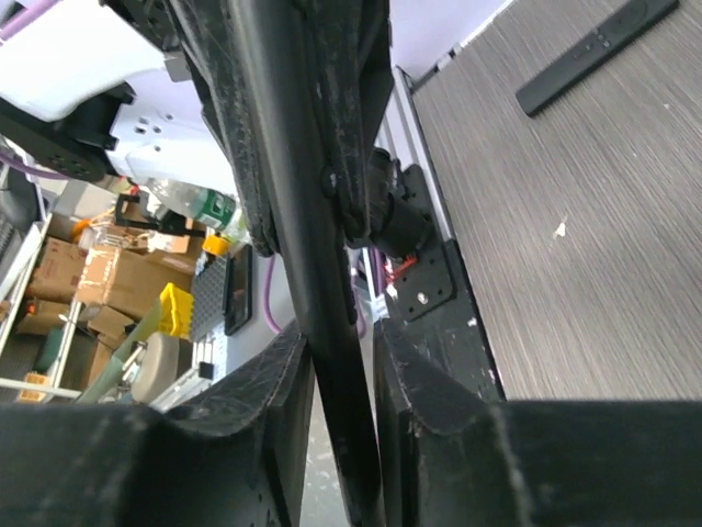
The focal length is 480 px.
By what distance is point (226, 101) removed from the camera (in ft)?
0.352

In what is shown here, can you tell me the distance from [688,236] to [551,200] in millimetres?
120

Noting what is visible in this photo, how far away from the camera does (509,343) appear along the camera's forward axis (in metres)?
0.417

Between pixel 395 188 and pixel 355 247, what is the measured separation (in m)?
0.487

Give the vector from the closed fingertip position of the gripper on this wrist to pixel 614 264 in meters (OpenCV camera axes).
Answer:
(0.211, -0.017, 0.223)

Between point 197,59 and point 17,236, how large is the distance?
2.167 feet

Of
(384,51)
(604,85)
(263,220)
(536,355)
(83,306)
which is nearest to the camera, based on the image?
(263,220)

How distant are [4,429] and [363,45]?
0.418 ft

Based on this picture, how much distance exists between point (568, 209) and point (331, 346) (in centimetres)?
37.6

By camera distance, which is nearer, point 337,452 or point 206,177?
point 337,452

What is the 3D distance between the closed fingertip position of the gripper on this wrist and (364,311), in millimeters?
433

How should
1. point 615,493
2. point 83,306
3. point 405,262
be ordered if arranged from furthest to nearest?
point 83,306
point 405,262
point 615,493

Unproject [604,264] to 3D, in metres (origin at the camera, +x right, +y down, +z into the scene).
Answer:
(0.204, 0.000, 0.379)

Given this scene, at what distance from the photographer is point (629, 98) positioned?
41.3cm

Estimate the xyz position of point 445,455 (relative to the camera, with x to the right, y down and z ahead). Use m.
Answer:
(0.009, 0.017, 0.043)

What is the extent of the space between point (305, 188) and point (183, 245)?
2.978 metres

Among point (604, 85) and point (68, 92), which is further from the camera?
point (604, 85)

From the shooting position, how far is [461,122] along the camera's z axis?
569mm

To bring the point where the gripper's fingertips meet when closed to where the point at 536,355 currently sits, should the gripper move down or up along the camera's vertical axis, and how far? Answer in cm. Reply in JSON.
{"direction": "down", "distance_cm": 5.9}

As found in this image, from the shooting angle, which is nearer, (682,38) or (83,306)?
(682,38)

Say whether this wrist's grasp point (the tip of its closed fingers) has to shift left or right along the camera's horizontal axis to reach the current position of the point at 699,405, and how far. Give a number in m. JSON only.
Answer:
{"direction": "right", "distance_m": 0.028}

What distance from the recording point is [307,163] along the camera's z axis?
0.307ft

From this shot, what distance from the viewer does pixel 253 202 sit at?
10.9cm

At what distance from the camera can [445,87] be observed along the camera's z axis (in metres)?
0.616

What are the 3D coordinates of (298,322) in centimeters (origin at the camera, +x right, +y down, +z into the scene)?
(-1.2, 1.4, 11.0)

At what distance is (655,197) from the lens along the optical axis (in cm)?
36.6

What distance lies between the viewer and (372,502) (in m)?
0.120
